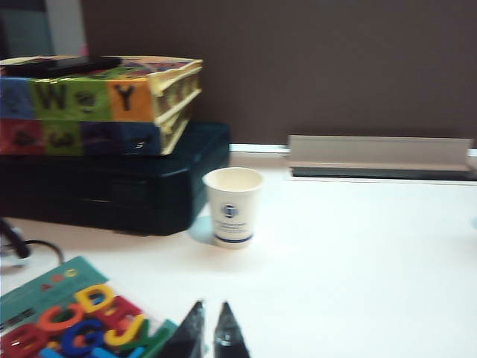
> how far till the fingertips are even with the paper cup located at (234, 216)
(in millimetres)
Something like 261 mm.
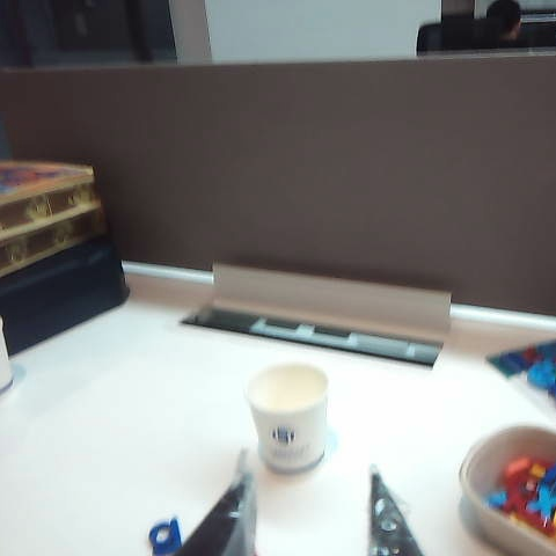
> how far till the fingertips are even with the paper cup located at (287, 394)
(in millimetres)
Something like 293 mm.
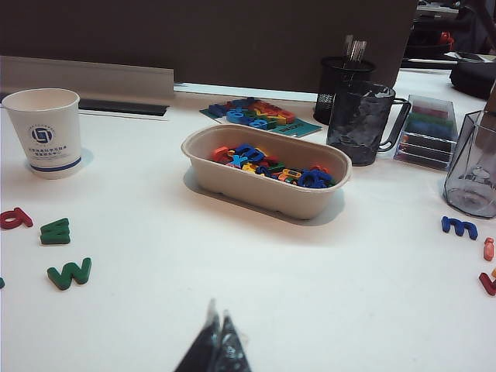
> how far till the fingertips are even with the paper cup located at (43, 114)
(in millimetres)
Something like 276 mm.
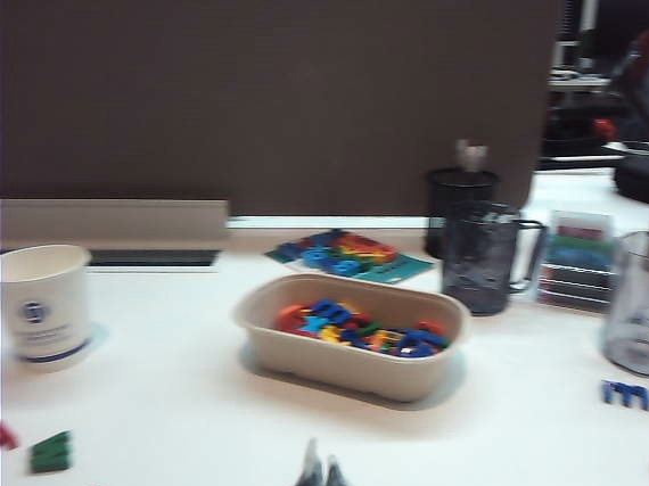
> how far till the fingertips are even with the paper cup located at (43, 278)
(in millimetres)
Something like 256 mm.
